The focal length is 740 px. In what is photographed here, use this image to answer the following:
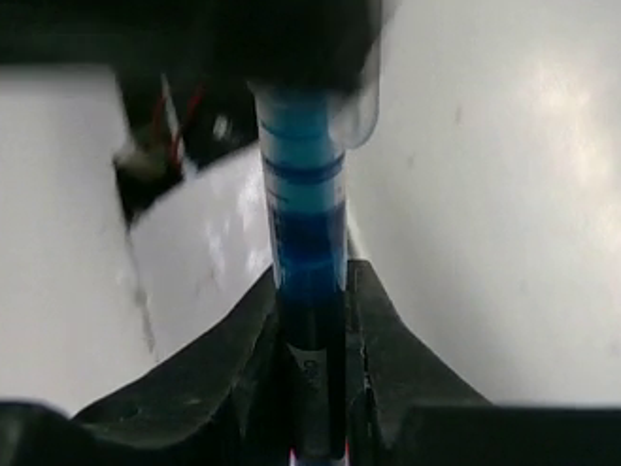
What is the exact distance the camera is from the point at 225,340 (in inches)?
3.92

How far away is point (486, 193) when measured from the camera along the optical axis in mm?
433

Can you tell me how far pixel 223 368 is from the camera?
0.297 ft

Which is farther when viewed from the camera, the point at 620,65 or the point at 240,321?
the point at 620,65

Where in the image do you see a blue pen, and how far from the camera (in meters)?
(302, 187), 0.091 meters

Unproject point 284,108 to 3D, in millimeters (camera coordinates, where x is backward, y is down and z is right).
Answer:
(-84, -14, -3)

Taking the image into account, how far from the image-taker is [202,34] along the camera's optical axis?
62mm

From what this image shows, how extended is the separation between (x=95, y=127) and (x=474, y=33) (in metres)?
0.290

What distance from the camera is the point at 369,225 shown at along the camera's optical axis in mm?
459

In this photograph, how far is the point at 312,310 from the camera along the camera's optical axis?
0.107 meters

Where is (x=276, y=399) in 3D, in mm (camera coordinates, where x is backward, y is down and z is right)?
(-80, 18, -4)

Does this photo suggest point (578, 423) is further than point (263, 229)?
No

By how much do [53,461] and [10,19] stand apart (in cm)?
5.2

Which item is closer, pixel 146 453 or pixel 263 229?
pixel 146 453

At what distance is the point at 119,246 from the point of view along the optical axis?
53.1 centimetres

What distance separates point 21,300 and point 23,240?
0.045 m

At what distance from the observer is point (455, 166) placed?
444 mm

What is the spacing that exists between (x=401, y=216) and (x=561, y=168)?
0.324 ft
